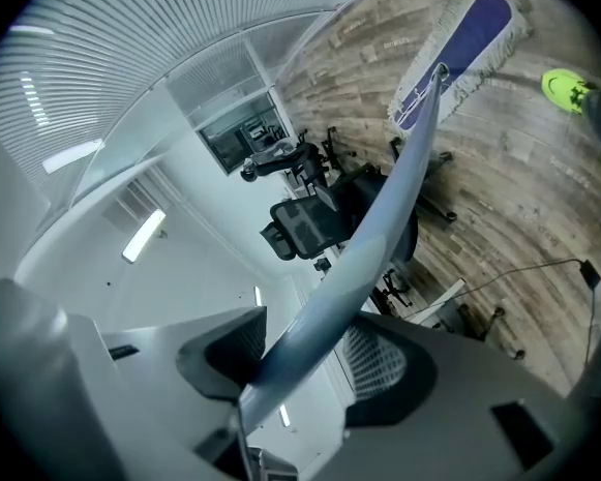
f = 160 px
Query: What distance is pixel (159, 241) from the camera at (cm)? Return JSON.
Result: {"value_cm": 267.4}
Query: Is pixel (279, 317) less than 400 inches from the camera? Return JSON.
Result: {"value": true}
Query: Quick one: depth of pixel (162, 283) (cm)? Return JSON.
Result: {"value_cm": 237.4}
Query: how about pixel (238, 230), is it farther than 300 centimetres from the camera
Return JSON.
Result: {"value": true}
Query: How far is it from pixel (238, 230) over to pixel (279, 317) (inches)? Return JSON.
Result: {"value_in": 120.8}
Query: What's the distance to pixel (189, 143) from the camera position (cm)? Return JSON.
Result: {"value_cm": 267.0}
